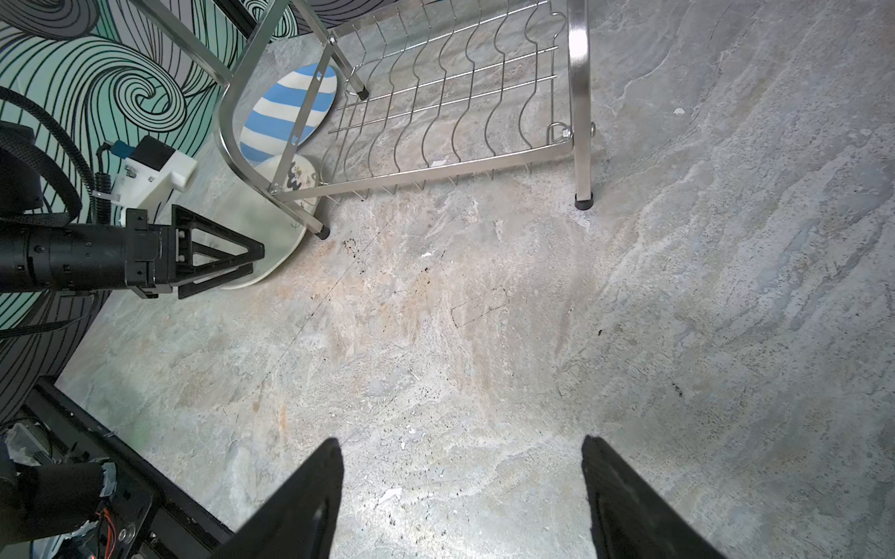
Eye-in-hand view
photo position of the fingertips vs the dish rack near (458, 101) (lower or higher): lower
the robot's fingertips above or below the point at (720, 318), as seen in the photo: below
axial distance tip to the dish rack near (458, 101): 393mm
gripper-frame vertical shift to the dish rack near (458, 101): up by 92mm
